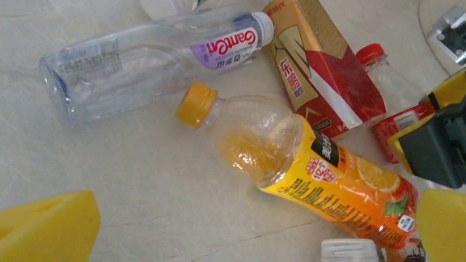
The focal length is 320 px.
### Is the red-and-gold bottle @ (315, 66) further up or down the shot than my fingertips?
up

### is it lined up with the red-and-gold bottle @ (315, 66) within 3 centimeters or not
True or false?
false

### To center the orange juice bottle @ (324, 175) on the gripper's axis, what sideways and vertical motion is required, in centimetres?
right 4.8 and down 8.1

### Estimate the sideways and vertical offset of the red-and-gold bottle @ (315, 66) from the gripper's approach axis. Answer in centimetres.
right 5.2 and down 3.0

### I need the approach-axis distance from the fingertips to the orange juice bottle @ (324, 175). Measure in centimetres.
10.5

